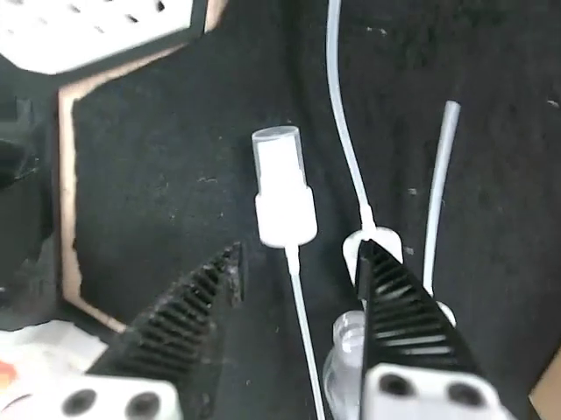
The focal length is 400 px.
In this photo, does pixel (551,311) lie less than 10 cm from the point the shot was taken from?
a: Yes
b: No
b

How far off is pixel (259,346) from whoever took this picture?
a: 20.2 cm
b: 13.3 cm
a

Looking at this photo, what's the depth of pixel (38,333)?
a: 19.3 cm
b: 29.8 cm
a

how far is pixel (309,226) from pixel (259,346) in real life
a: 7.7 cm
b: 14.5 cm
a

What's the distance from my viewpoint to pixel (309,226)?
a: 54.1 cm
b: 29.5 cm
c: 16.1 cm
c

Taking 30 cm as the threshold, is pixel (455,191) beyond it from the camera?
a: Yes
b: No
b

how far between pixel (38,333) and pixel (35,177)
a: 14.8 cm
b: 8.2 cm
b

